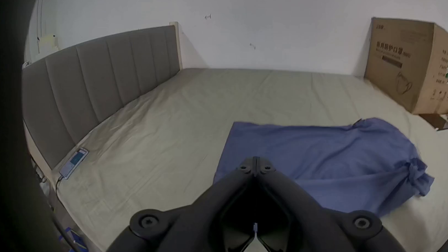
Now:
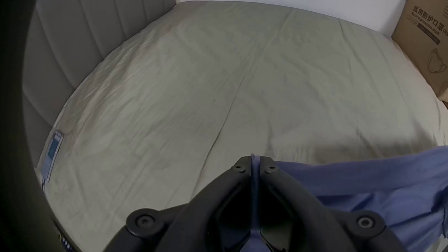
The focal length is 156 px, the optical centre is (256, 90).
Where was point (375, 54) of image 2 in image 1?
[339, 94]
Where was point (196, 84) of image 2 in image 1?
[196, 126]
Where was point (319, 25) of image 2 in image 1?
[292, 81]
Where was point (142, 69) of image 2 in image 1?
[157, 116]
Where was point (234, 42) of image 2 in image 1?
[223, 100]
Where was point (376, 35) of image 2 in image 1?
[345, 78]
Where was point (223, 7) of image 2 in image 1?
[216, 74]
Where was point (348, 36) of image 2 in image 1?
[316, 85]
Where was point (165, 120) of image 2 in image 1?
[175, 145]
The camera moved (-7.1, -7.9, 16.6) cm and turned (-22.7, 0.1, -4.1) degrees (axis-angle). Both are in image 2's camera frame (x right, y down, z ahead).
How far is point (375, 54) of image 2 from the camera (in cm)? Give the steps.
In image 1: (339, 94)
Lens distortion: too large to triangulate
Depth ~ 53.5 cm
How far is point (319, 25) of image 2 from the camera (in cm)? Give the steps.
In image 1: (292, 81)
Lens distortion: too large to triangulate
Depth ~ 65.8 cm
